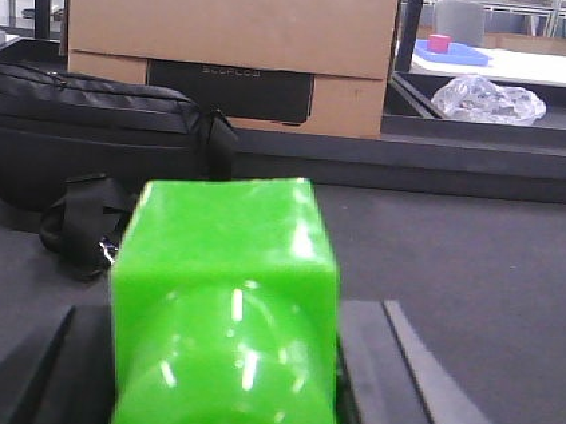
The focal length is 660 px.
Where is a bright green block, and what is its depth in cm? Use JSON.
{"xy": [226, 273], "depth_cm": 8.7}
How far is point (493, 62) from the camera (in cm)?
224.4
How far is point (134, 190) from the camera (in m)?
0.800
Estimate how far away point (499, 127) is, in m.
1.189
